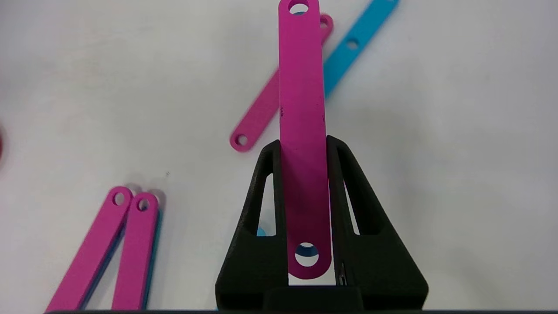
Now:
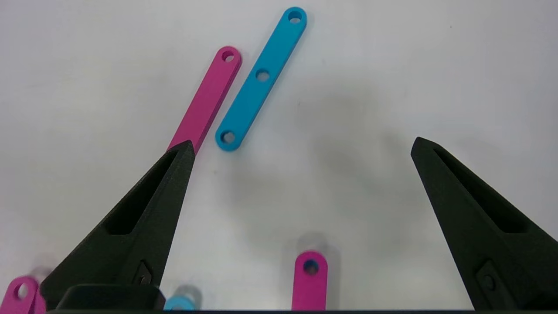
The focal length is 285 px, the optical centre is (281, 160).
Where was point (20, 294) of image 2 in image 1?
[116, 201]
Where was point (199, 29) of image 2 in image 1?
out of view
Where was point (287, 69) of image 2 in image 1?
[375, 42]
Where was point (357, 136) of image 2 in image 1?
[434, 111]
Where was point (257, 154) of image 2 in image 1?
[337, 114]
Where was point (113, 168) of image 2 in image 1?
[203, 107]
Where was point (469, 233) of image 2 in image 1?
on the gripper
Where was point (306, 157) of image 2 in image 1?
[383, 123]
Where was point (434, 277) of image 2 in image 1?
[492, 249]
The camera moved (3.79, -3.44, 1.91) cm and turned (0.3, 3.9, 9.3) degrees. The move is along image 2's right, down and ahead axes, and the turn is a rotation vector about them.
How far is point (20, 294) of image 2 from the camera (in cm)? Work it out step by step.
Same point in image 1: (116, 201)
Lens distortion: small
Corrected for the turn = (116, 201) rotated by (-0.3, -3.9, -9.3) degrees = (98, 233)
Disparity in x = 98 − 20 = 78 px
Pixels from centre = 98 − 281 = -183 px
Depth = (focal length × move right − pixels from centre × move ahead) ÷ disparity = (285 × 3.79 − (-183) × 1.91) ÷ 78 = (1080.15 − (-349.53)) ÷ 78 = 1429.68 ÷ 78 = 18.3 cm
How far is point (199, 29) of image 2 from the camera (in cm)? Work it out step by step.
Same point in image 1: out of view, so can't triangulate
Estimated depth ≈ 21.9 cm
